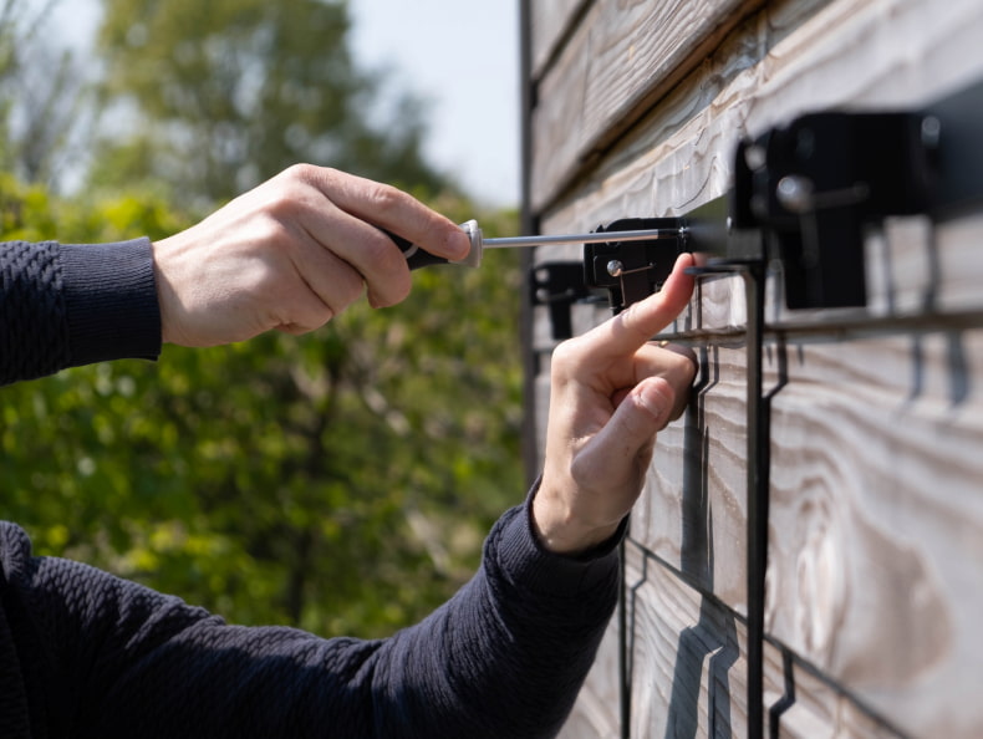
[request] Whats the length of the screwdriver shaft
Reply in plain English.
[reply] That's around 0.105 meters.
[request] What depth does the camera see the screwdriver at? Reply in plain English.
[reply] Close to 0.862 meters.
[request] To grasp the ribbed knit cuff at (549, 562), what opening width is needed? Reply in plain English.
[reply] 0.077 meters, roughly.
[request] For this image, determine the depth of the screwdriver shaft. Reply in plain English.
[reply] Roughly 0.854 meters.
